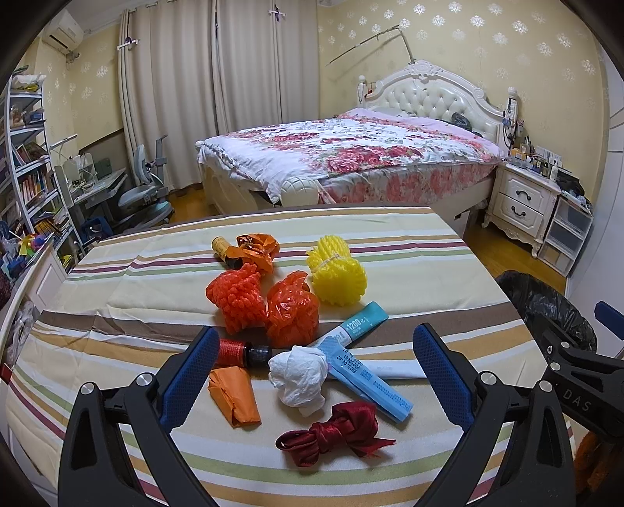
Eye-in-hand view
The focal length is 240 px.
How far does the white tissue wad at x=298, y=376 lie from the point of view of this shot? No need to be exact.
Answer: 0.15 m
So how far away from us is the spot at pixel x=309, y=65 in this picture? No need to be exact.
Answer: 2.35 m
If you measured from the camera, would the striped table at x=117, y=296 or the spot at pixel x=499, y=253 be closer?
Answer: The striped table at x=117, y=296
